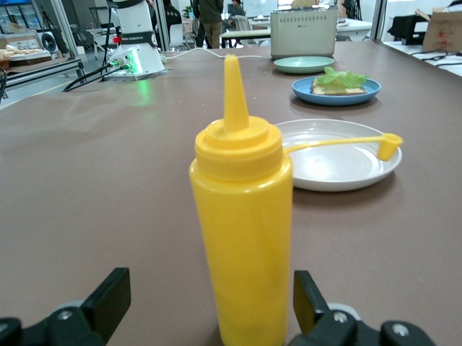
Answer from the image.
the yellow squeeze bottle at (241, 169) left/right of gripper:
Right.
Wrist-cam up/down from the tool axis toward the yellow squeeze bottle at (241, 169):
Up.
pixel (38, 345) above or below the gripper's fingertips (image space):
Below.
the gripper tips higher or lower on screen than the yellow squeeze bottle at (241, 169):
Lower.
